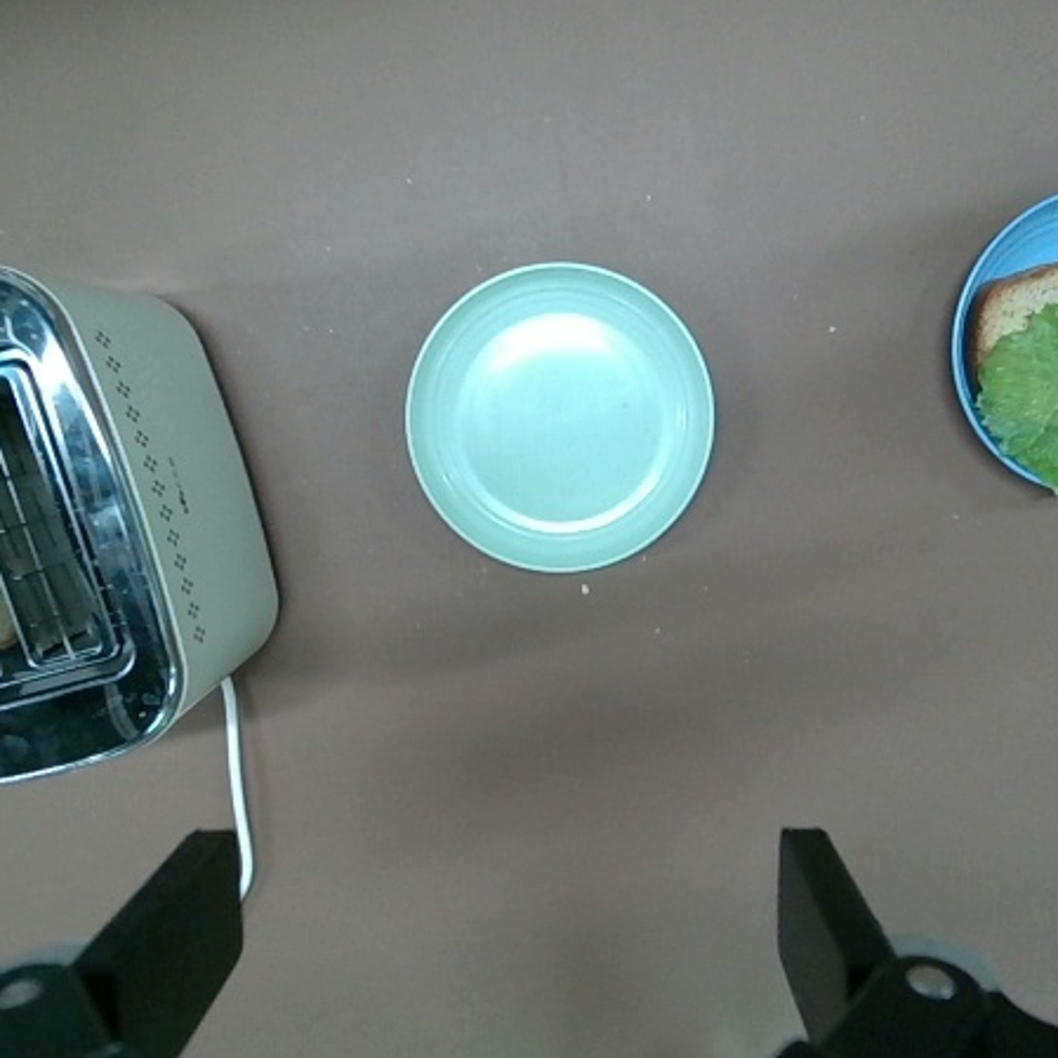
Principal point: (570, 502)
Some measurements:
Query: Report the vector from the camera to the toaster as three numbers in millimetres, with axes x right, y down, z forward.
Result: (-239, -46, 427)
